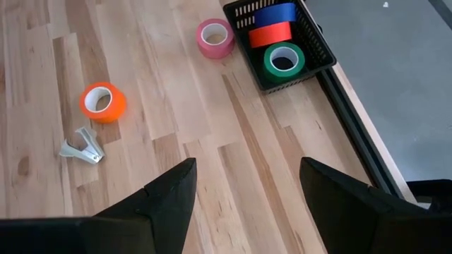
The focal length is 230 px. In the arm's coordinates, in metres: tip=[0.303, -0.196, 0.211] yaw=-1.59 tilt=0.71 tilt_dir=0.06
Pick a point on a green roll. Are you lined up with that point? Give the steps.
Green roll: pixel (283, 49)
Where the gripper would land if lowered vertically: (247, 195)
Error right in the picture ~ 0.059 m
Error up in the picture ~ 0.212 m
Picture right, in the arm's axes = (cos(yaw), sin(yaw)) = (cos(-1.59), sin(-1.59)) = (-0.019, -1.000)
Picture up, in the arm's axes = (-sin(yaw), cos(yaw)) = (1.000, -0.019)
Move = error right * picture right + error up * picture up = 0.059 * (-0.019, -1.000) + 0.212 * (1.000, -0.019) = (0.211, -0.063) m
Goal = tip + move = (0.303, -0.196) + (0.211, -0.063) = (0.514, -0.259) m
Length of the move = sqrt(0.211**2 + (-0.063)**2) = 0.220 m
Lined up (within 0.02 m)? 0.220 >= 0.02, so no
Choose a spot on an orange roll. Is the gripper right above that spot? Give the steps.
Orange roll: pixel (106, 116)
Where the gripper would land if lowered vertically: (247, 195)
Error right in the picture ~ -0.209 m
Error up in the picture ~ 0.112 m
Picture right, in the arm's axes = (cos(yaw), sin(yaw)) = (cos(-1.59), sin(-1.59)) = (-0.019, -1.000)
Picture up, in the arm's axes = (-sin(yaw), cos(yaw)) = (1.000, -0.019)
Move = error right * picture right + error up * picture up = -0.209 * (-0.019, -1.000) + 0.112 * (1.000, -0.019) = (0.116, 0.207) m
Goal = tip + move = (0.303, -0.196) + (0.116, 0.207) = (0.419, 0.011) m
Length of the move = sqrt(0.116**2 + 0.207**2) = 0.237 m
Lined up (within 0.02 m)? 0.237 >= 0.02, so no
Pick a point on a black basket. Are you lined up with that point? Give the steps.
Black basket: pixel (239, 10)
Where the gripper would land if lowered vertically: (247, 195)
Error right in the picture ~ -0.007 m
Error up in the picture ~ 0.277 m
Picture right, in the arm's axes = (cos(yaw), sin(yaw)) = (cos(-1.59), sin(-1.59)) = (-0.019, -1.000)
Picture up, in the arm's axes = (-sin(yaw), cos(yaw)) = (1.000, -0.019)
Move = error right * picture right + error up * picture up = -0.007 * (-0.019, -1.000) + 0.277 * (1.000, -0.019) = (0.277, 0.002) m
Goal = tip + move = (0.303, -0.196) + (0.277, 0.002) = (0.580, -0.194) m
Length of the move = sqrt(0.277**2 + 0.002**2) = 0.277 m
Lined up (within 0.02 m)? 0.277 >= 0.02, so no
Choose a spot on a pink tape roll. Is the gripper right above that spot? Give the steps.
Pink tape roll: pixel (214, 27)
Where the gripper would land if lowered vertically: (247, 195)
Error right in the picture ~ -0.049 m
Error up in the picture ~ 0.267 m
Picture right, in the arm's axes = (cos(yaw), sin(yaw)) = (cos(-1.59), sin(-1.59)) = (-0.019, -1.000)
Picture up, in the arm's axes = (-sin(yaw), cos(yaw)) = (1.000, -0.019)
Move = error right * picture right + error up * picture up = -0.049 * (-0.019, -1.000) + 0.267 * (1.000, -0.019) = (0.268, 0.044) m
Goal = tip + move = (0.303, -0.196) + (0.268, 0.044) = (0.571, -0.152) m
Length of the move = sqrt(0.268**2 + 0.044**2) = 0.272 m
Lined up (within 0.02 m)? 0.272 >= 0.02, so no
